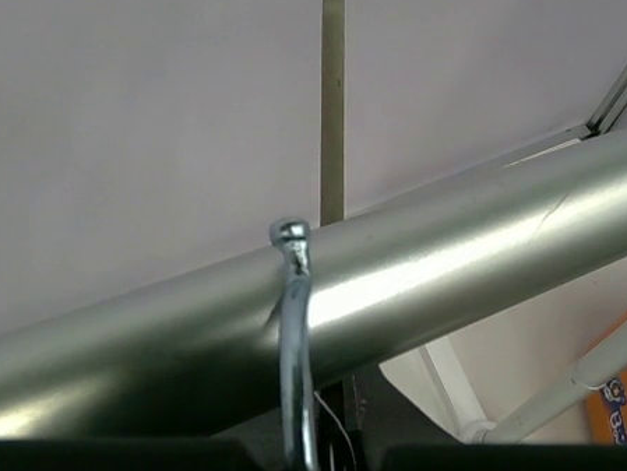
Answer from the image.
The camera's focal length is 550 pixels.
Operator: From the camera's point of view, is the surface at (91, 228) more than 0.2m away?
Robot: Yep
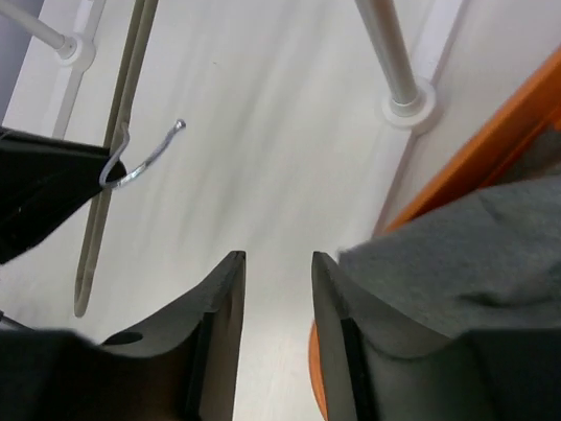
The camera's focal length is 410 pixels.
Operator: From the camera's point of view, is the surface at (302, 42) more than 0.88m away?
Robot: Nope
